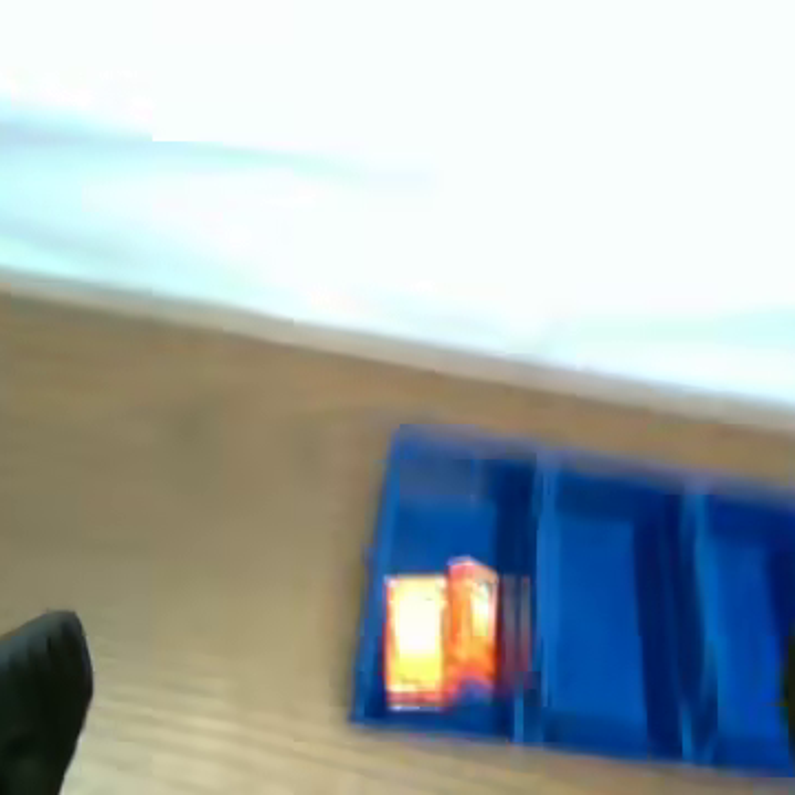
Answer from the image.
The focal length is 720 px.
- How far must the jaws travel forward to reach the level of the blue tray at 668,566?
A) 43.9 cm
B) 29.6 cm
- B
- Does the orange box at 414,592 lie left or right of the jaws?
A) right
B) left
- B
- Looking at the image, how far left or right of the fingertips is the blue tray?
A) 13.9 cm left
B) 13.9 cm right
- B
- How far should I advance the hand so its fingertips are level with the orange box at 414,592?
A) 15.3 cm
B) 27.0 cm
- B
